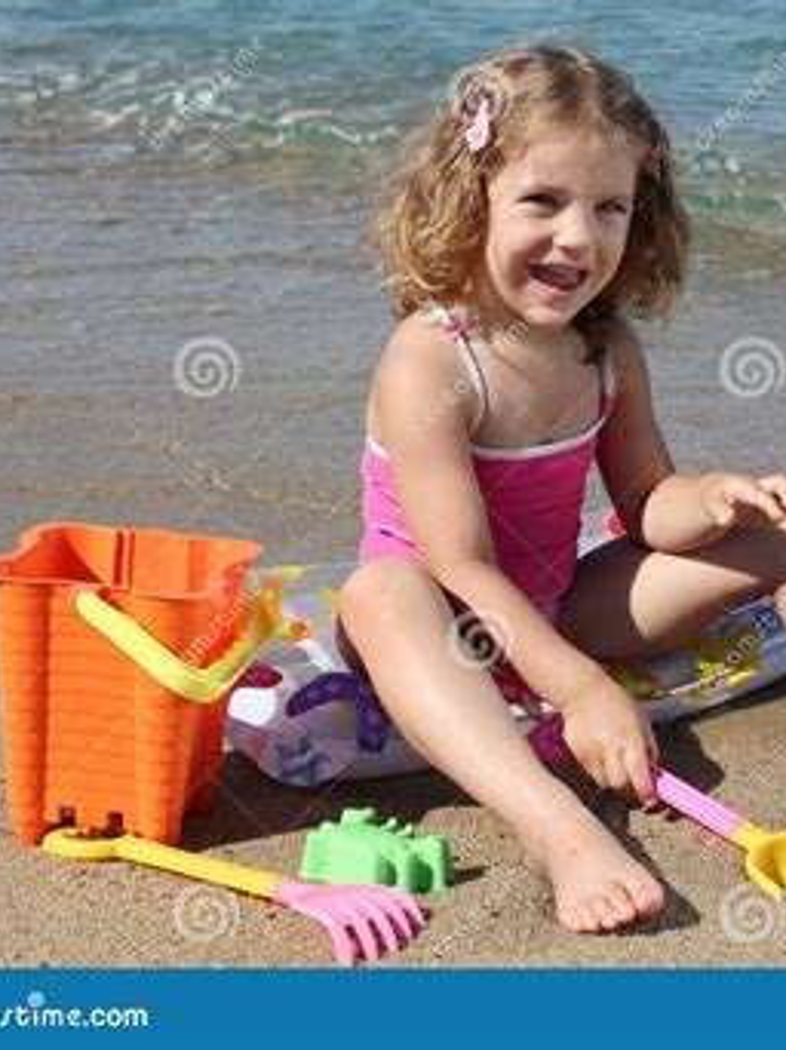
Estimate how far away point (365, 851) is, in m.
2.830
